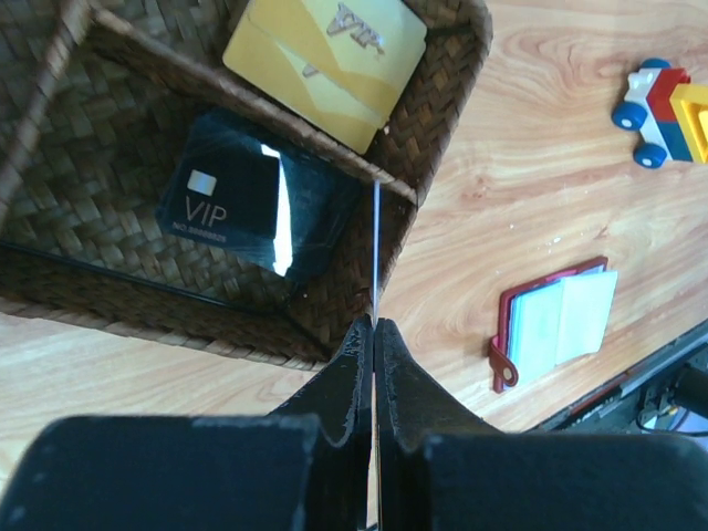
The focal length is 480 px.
Given 0.1 m, is the surface at (60,259) nearer the camera than that?
Answer: no
Given 0.02 m, is the surface at (656,446) nearer the camera than that?
Answer: no
Given 0.2 m, is the surface at (424,144) nearer the camera than that?
Answer: no
Given 0.05 m, is the surface at (367,346) nearer the camera than that?
Answer: no
Given 0.097 m, is the surface at (354,423) nearer the camera than that?
Answer: yes
Given 0.5 m, is the surface at (132,242) nearer the camera than that?
Answer: yes
What distance separates the surface at (591,295) from the camera?
Answer: approx. 0.464 m
